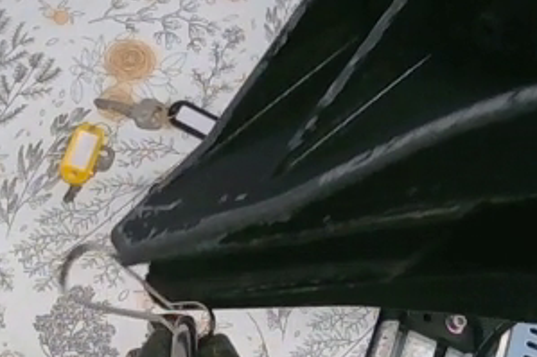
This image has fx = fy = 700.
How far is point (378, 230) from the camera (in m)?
0.120
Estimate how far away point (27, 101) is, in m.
0.516
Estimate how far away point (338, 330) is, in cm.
48.6
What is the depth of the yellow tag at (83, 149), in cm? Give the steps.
Real span ≈ 4.9 cm
Opposite edges: (71, 184), (93, 123)
Span in the image = √((93 − 71)² + (184 − 123)²) = 65 px
Depth = focal length × real span ÷ span in the image = 700 × 4.9 ÷ 65 = 52.8 cm
